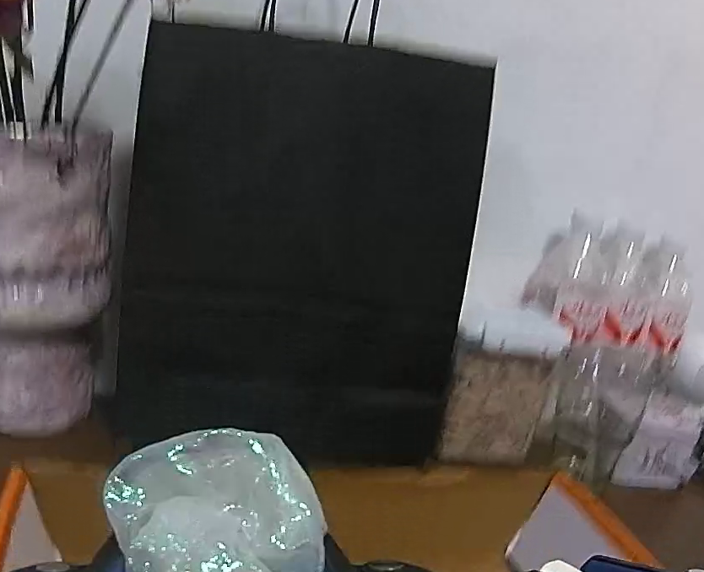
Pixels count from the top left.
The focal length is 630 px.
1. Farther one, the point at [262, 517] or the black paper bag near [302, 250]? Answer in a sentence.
When the point at [262, 517] and the black paper bag near [302, 250] are compared by camera distance, the farther is the black paper bag near [302, 250].
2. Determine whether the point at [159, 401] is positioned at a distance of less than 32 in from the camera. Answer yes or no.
yes
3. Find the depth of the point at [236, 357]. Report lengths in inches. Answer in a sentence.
Along the camera's viewing axis, the point at [236, 357] is 18.3 in out.
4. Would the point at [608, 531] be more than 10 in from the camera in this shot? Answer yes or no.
yes
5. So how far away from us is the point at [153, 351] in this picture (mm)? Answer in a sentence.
From where the picture was taken, the point at [153, 351] is about 449 mm away.
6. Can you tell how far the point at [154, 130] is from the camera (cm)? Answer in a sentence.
The camera sees the point at [154, 130] at a depth of 41.9 cm.
